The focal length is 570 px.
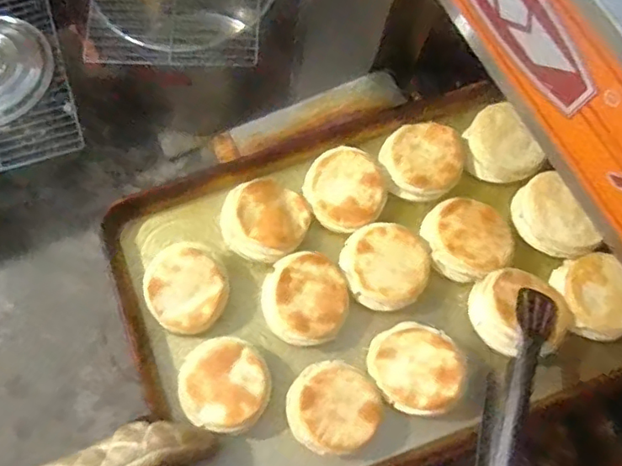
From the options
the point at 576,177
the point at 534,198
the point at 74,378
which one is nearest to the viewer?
the point at 576,177

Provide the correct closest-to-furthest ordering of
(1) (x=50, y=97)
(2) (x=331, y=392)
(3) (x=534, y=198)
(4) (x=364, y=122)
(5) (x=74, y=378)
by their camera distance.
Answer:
1. (2) (x=331, y=392)
2. (3) (x=534, y=198)
3. (4) (x=364, y=122)
4. (1) (x=50, y=97)
5. (5) (x=74, y=378)

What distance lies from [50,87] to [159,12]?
14.14 inches

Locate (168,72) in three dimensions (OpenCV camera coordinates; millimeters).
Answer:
(-406, -454, 1573)

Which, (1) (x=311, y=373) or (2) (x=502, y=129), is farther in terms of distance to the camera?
(2) (x=502, y=129)

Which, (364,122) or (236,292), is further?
(364,122)

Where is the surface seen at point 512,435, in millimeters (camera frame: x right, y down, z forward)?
(196, 201, 598)

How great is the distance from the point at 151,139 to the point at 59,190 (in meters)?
0.343

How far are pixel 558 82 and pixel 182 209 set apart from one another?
45.2cm

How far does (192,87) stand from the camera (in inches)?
62.87

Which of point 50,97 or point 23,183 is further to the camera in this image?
point 23,183

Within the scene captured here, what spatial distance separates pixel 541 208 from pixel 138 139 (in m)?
1.285

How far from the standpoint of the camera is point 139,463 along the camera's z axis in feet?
1.774

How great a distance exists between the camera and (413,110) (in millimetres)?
783

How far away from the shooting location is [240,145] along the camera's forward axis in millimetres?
768

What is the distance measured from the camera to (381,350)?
66.0cm

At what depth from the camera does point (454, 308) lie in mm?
725

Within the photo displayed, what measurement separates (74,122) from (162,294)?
3.048 ft

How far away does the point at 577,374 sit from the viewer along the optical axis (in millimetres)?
728

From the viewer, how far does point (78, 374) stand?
1.504 m

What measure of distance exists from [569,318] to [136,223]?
52.2 cm

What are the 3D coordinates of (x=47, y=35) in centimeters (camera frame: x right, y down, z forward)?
(-63.7, -47.7, 130.4)

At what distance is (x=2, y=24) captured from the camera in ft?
4.207
